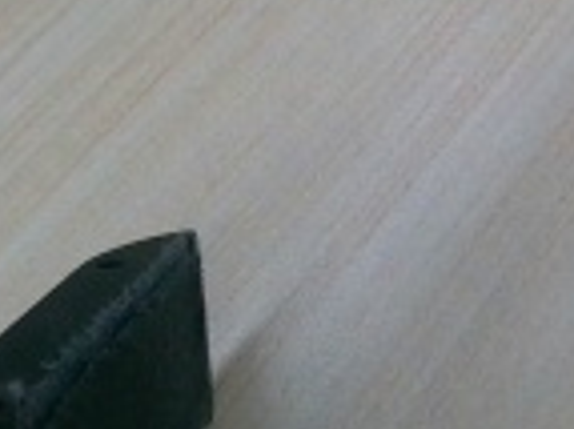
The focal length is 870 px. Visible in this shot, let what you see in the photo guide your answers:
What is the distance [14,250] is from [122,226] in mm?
14

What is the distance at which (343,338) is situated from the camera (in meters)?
0.109

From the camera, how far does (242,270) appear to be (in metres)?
0.116

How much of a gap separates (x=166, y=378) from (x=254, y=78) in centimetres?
5.8

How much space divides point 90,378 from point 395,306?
0.156 feet

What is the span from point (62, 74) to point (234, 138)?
29 millimetres

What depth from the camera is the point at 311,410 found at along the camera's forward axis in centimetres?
10.5

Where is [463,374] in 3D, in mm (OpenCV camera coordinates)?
(21, 20, 104)

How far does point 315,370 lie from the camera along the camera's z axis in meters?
0.108

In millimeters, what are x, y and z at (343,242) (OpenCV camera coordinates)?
(8, 4, 115)

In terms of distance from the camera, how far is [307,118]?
126mm

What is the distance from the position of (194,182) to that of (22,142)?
26 mm

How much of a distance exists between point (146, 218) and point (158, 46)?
30 millimetres

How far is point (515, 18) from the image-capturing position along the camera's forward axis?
5.06 inches

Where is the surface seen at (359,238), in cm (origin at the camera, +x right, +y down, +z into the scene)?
(1.0, 0.3, 11.5)

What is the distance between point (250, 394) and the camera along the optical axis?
0.108m

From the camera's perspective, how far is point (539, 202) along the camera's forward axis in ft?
0.370

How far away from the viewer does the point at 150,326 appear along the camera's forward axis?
82 mm
